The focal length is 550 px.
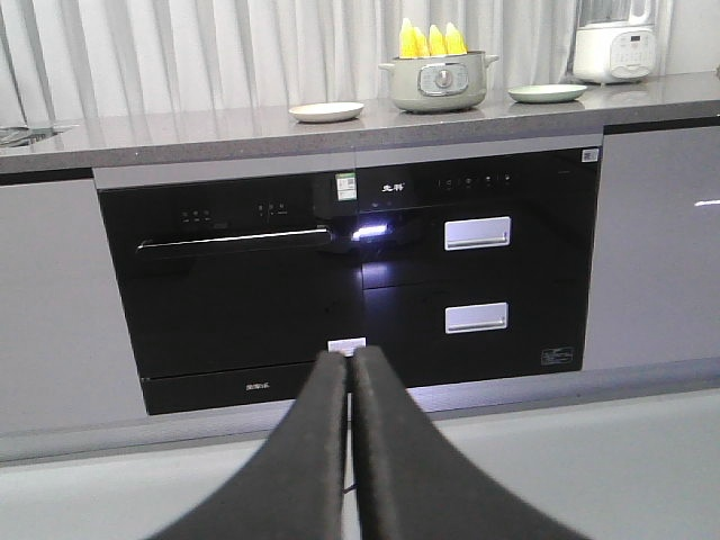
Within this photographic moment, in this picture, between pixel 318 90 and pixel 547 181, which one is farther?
pixel 318 90

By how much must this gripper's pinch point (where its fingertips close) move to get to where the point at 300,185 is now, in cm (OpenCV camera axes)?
(-10.7, -17.5, 118.3)

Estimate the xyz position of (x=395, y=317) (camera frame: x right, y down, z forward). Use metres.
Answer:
(0.125, 0.181, 1.453)

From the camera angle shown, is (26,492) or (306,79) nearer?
(26,492)

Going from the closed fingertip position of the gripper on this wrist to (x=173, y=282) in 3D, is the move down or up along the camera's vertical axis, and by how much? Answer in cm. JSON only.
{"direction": "down", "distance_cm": 5.4}

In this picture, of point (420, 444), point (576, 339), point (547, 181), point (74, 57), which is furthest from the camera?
point (74, 57)

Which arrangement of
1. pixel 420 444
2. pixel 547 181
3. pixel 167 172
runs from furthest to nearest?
pixel 547 181 > pixel 167 172 > pixel 420 444

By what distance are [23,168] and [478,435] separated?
1275 millimetres

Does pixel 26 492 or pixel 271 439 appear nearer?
pixel 271 439

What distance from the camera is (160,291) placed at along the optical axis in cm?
135.8

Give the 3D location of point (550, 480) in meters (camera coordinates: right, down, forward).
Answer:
(0.476, 0.545, 1.331)

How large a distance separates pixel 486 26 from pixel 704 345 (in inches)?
45.03

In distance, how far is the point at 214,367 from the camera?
145.1cm

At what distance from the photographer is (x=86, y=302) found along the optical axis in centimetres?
135.1

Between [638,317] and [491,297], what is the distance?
0.409 m

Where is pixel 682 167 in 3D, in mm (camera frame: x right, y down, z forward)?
(799, -193, 1354)

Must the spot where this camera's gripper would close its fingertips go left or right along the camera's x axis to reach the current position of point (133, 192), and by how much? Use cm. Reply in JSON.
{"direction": "left", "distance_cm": 48.0}

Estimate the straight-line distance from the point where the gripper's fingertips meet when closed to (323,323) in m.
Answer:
1.328

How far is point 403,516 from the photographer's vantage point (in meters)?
0.063

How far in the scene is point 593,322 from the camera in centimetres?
150.5

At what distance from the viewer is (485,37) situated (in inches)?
71.94

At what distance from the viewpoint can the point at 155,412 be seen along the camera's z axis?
148.6 centimetres

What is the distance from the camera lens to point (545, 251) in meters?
1.417

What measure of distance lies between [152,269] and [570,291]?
1.048m

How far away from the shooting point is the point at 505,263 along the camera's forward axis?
142.1 centimetres

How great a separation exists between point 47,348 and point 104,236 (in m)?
0.333

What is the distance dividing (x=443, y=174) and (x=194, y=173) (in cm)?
57.3
